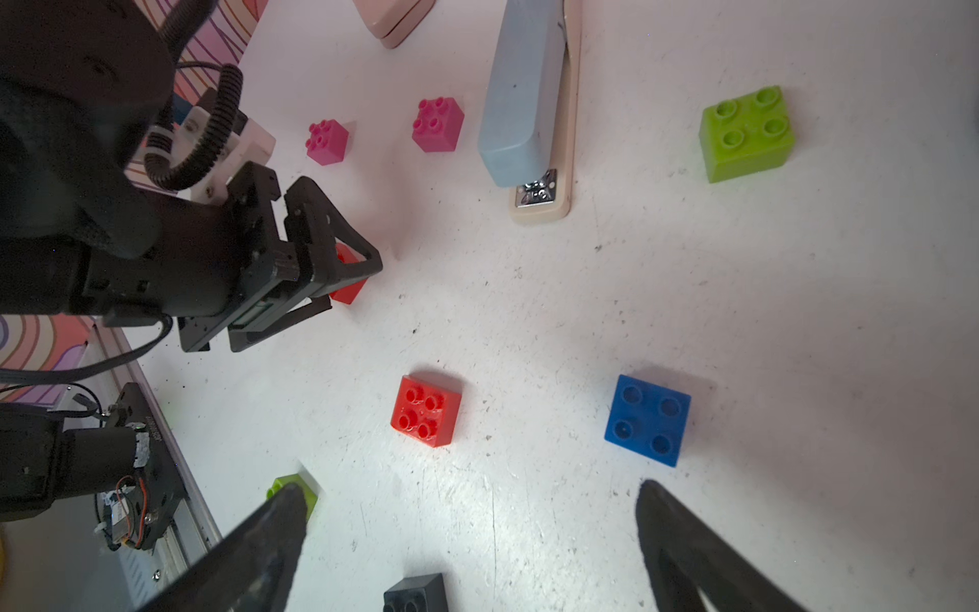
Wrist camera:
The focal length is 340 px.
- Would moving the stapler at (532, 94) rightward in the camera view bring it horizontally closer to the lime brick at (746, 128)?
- yes
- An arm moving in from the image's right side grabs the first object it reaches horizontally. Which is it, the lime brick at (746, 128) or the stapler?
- the lime brick
